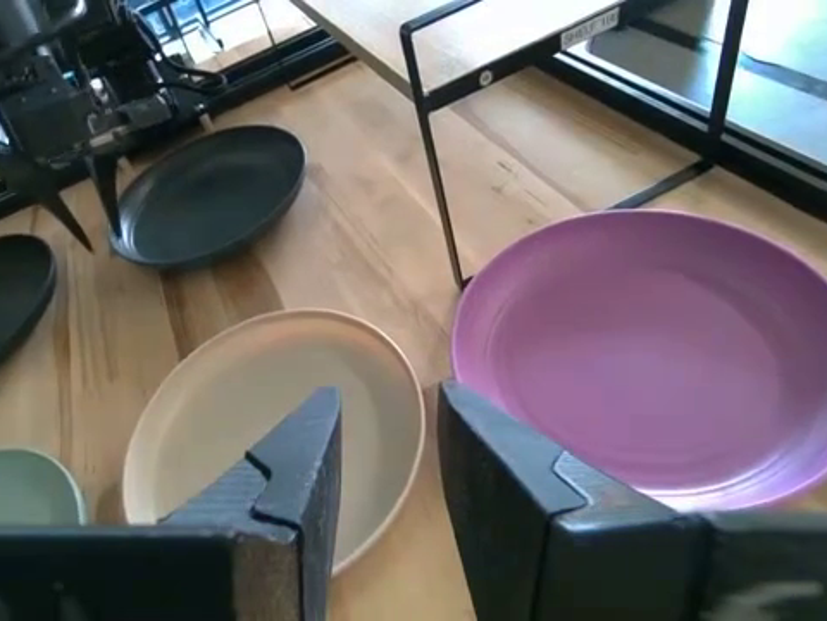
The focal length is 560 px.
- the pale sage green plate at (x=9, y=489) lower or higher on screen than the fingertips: lower
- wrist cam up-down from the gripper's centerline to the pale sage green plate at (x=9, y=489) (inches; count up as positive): -7.4
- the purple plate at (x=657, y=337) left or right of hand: right
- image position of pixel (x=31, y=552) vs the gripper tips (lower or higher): lower
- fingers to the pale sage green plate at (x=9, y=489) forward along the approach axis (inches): 8.4
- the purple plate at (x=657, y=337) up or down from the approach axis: down
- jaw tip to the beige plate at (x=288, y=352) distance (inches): 11.2
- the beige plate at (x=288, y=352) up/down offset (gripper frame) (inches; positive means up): -4.2
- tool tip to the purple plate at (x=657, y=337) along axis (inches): 7.7
